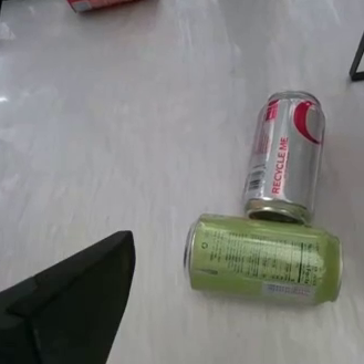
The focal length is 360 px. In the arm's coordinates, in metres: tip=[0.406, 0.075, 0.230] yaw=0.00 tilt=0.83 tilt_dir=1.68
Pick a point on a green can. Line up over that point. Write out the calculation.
Green can: pixel (263, 259)
Going straight down, the gripper lands at: (269, 329)
Offset right in the picture ~ -0.002 m
Offset up in the picture ~ 0.044 m
Picture right, in the arm's axes = (cos(yaw), sin(yaw)) = (cos(0.00), sin(0.00)) = (1.000, 0.000)
Picture up, in the arm's axes = (-sin(yaw), cos(yaw)) = (0.000, 1.000)
Move = offset right * picture right + offset up * picture up = -0.002 * (1.000, 0.000) + 0.044 * (0.000, 1.000) = (-0.002, 0.044) m
Goal = tip + move = (0.406, 0.075) + (-0.002, 0.044) = (0.404, 0.119) m
Distance to move = sqrt((-0.002)**2 + 0.044**2) = 0.044 m
Lined up to begin with (within 0.02 m)? 0.044 >= 0.02, so no
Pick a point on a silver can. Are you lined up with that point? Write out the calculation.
Silver can: pixel (285, 157)
Going straight down, the gripper lands at: (269, 329)
Offset right in the picture ~ 0.021 m
Offset up in the picture ~ 0.130 m
Picture right, in the arm's axes = (cos(yaw), sin(yaw)) = (cos(0.00), sin(0.00)) = (1.000, 0.000)
Picture up, in the arm's axes = (-sin(yaw), cos(yaw)) = (0.000, 1.000)
Move = offset right * picture right + offset up * picture up = 0.021 * (1.000, 0.000) + 0.130 * (0.000, 1.000) = (0.021, 0.130) m
Goal = tip + move = (0.406, 0.075) + (0.021, 0.130) = (0.427, 0.205) m
Distance to move = sqrt(0.021**2 + 0.130**2) = 0.132 m
Lined up (within 0.02 m)? 0.132 >= 0.02, so no
